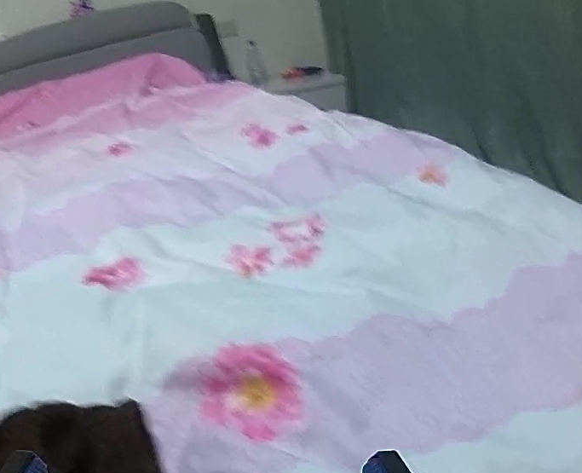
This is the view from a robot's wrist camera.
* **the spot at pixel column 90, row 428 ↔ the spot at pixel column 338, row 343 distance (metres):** 0.180
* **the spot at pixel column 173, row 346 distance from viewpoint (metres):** 0.378
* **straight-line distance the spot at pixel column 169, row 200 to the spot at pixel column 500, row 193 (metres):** 0.392
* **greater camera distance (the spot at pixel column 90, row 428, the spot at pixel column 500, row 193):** spot at pixel column 500, row 193
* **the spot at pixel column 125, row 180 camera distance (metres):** 0.704
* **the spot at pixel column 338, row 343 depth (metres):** 0.367
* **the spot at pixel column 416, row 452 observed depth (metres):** 0.281
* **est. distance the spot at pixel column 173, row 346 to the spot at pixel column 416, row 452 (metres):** 0.195
